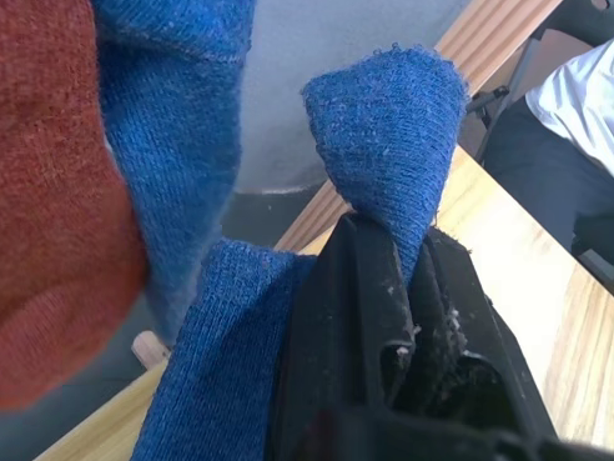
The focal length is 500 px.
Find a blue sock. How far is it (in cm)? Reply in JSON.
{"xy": [384, 116], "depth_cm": 8.5}
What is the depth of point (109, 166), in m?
0.10
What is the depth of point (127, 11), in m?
0.08
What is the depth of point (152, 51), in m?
0.09
